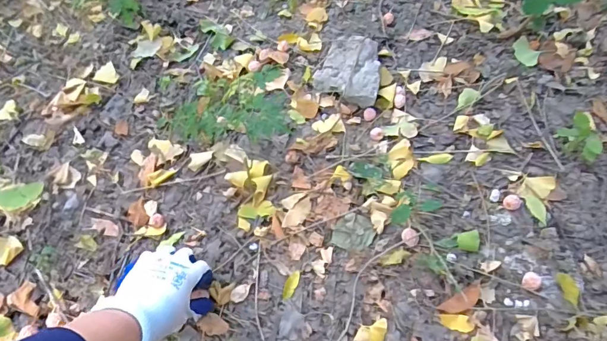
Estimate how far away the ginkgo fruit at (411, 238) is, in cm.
57.4
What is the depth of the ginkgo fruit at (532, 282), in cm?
52.5
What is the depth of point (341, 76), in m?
0.733
